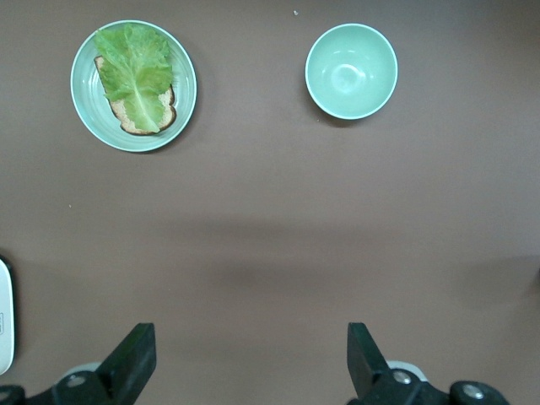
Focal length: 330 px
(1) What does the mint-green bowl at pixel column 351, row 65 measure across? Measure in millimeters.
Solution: around 135 millimeters
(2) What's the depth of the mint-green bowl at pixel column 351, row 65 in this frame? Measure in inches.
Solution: around 20.0 inches
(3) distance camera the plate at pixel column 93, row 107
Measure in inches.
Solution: around 20.8 inches
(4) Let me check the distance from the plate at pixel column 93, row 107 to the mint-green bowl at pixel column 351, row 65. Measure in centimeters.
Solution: around 42.0 centimeters
